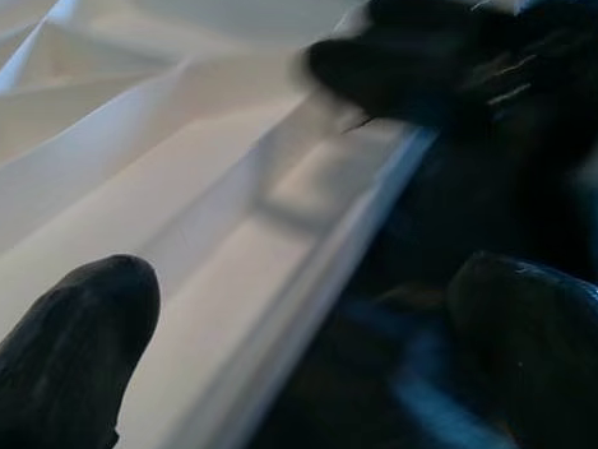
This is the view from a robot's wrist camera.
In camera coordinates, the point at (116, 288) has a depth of 3.2 inches.
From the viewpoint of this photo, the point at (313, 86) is 7.5 inches away.
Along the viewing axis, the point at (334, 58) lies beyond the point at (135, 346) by 3.7 inches.
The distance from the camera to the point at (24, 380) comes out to 2.3 inches.
